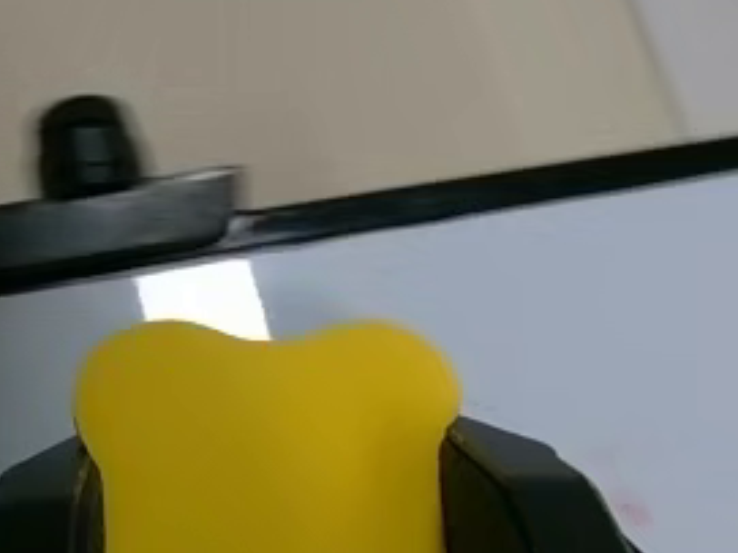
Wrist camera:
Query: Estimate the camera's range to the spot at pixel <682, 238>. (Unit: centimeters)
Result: 13.6 cm
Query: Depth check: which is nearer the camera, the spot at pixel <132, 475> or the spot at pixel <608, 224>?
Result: the spot at pixel <132, 475>
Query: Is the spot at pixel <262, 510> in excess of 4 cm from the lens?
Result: yes
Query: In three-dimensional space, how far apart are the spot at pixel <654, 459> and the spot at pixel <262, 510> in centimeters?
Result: 5.4 cm
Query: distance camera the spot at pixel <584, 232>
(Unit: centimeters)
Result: 13.4 cm
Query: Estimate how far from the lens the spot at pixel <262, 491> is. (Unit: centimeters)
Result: 9.1 cm
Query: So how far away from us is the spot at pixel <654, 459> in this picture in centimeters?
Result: 12.6 cm
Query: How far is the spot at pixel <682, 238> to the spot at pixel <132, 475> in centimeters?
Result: 7.5 cm
